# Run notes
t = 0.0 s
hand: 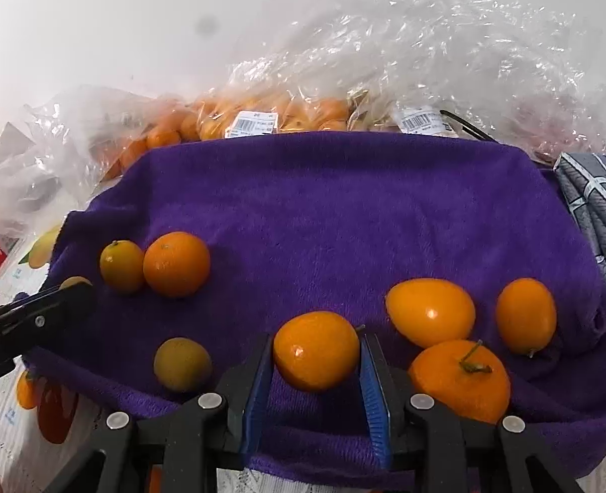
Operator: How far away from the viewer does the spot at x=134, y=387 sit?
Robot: From where the picture was taken, the spot at x=134, y=387 is about 5.3 inches away.
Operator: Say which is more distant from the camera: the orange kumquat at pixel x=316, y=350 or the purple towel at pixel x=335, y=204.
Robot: Of the orange kumquat at pixel x=316, y=350 and the purple towel at pixel x=335, y=204, the one with the larger depth is the purple towel.
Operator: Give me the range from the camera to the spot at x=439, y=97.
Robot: In camera coordinates, the spot at x=439, y=97 has a depth of 9.6 inches.
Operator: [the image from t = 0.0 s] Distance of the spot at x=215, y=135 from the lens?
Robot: Measured from the camera, the spot at x=215, y=135 is 12.2 inches away.
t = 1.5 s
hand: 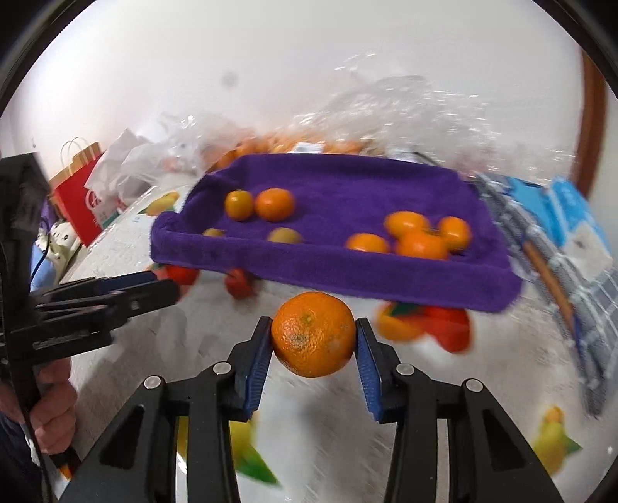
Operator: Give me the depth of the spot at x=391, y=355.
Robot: The spot at x=391, y=355 is at a depth of 3.4 inches.
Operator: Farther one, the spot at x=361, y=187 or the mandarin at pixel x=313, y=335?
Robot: Between the spot at x=361, y=187 and the mandarin at pixel x=313, y=335, the more distant from the lens is the spot at x=361, y=187.
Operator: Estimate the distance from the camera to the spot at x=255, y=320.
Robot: The spot at x=255, y=320 lies at roughly 6.8 inches from the camera.
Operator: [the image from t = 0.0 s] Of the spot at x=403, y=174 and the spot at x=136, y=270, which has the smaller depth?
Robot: Between the spot at x=403, y=174 and the spot at x=136, y=270, the one more in the foreground is the spot at x=136, y=270.
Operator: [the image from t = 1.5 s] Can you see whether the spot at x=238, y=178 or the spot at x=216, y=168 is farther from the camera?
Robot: In terms of distance to the camera, between the spot at x=238, y=178 and the spot at x=216, y=168 the larger belongs to the spot at x=216, y=168.
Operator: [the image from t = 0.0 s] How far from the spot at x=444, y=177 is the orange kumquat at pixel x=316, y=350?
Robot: As the crow flies, the orange kumquat at pixel x=316, y=350 to the spot at x=444, y=177 is 6.7 inches.
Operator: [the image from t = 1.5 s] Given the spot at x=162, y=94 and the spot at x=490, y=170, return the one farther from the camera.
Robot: Comparing how far the spot at x=162, y=94 and the spot at x=490, y=170 are from the camera, the farther is the spot at x=162, y=94.
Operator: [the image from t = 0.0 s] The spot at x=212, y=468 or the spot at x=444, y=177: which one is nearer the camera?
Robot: The spot at x=212, y=468 and the spot at x=444, y=177 differ in depth, and the closer of them is the spot at x=212, y=468.
